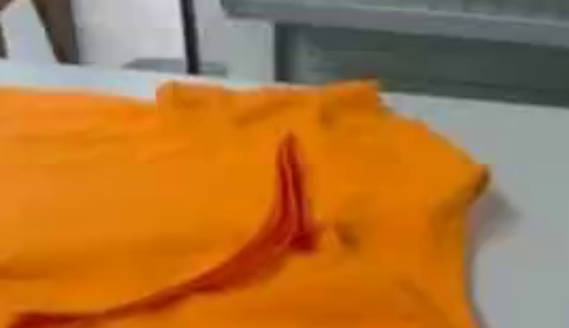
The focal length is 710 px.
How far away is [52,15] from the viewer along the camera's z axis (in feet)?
5.582

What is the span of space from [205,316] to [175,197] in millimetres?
116

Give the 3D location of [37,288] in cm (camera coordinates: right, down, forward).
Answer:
(-9.7, 5.1, 30.4)

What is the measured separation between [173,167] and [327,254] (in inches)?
5.58

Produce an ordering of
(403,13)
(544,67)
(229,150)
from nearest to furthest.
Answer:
(229,150) < (403,13) < (544,67)

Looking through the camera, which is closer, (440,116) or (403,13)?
(440,116)

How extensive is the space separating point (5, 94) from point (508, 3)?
0.969m

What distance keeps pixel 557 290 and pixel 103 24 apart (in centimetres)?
196.7

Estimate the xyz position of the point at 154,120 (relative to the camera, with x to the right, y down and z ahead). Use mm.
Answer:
(-83, -27, 508)

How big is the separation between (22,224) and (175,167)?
97 mm

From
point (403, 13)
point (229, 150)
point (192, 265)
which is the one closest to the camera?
point (192, 265)

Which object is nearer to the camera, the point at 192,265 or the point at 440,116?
the point at 192,265

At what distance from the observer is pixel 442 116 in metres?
0.508

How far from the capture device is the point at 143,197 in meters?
0.390

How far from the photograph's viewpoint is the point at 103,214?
367mm

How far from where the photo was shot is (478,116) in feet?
1.659

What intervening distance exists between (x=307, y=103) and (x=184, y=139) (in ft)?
0.301

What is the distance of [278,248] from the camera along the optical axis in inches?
13.01

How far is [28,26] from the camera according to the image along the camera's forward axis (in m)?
2.138

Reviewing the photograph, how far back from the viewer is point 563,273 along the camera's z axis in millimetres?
299

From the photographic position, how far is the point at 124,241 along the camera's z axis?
0.335 m

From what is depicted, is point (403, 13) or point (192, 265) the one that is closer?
point (192, 265)

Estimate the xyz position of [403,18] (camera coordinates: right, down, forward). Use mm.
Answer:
(204, -246, 1221)
